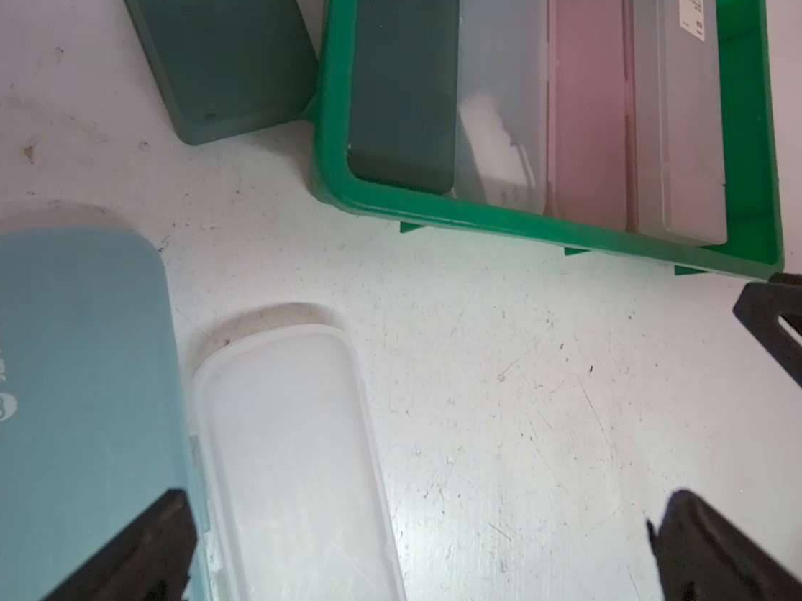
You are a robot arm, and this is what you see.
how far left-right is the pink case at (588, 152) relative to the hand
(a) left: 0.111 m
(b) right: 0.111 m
b
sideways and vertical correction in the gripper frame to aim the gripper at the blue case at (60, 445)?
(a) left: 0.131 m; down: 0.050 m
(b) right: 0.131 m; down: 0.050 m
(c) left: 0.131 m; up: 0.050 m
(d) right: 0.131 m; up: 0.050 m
a
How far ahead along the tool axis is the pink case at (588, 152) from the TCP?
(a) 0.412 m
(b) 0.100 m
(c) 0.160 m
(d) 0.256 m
d
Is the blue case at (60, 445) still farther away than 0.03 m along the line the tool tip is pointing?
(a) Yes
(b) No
a
